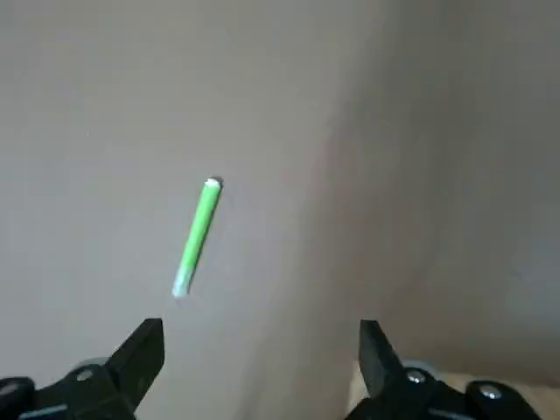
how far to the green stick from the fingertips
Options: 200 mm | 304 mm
200 mm

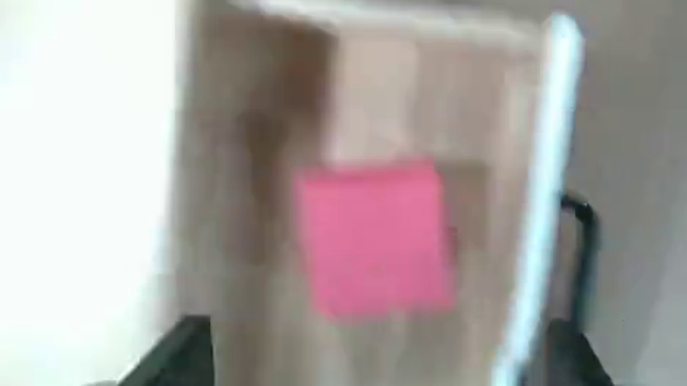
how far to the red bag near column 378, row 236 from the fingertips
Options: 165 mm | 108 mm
108 mm

